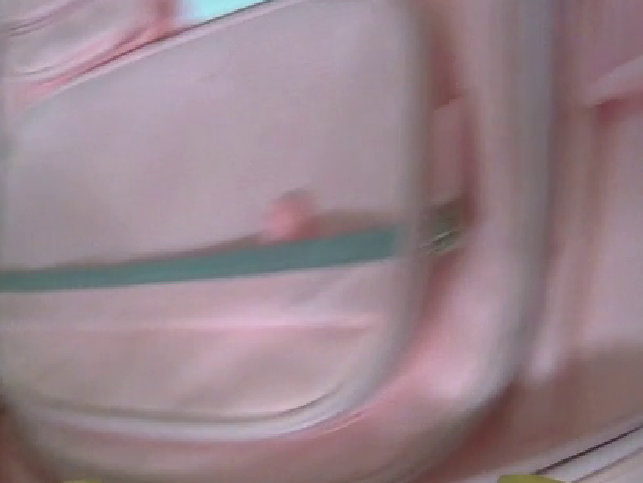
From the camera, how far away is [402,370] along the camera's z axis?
185mm

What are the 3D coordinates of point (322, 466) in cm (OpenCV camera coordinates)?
(0.0, 7.1, 19.2)

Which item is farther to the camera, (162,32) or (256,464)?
(162,32)

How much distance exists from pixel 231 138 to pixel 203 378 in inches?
3.60

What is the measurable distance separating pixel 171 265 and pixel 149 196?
3.4 cm

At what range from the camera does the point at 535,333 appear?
17.1 cm

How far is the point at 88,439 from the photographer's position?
25.9cm

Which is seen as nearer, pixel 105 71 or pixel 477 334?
pixel 477 334

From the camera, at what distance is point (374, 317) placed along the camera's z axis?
191 mm

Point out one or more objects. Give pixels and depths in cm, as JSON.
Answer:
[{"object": "blurred backpack", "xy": [207, 181], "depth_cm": 24.1}]

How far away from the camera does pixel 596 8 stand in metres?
0.171

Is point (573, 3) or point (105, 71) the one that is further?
point (105, 71)

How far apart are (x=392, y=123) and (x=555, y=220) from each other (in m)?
0.061

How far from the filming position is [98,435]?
0.256 meters

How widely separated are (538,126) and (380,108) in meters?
0.052

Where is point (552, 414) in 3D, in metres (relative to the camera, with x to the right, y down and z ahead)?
(0.061, 0.046, 0.165)

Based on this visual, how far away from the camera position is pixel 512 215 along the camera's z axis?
0.577 ft

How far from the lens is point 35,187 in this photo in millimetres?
314
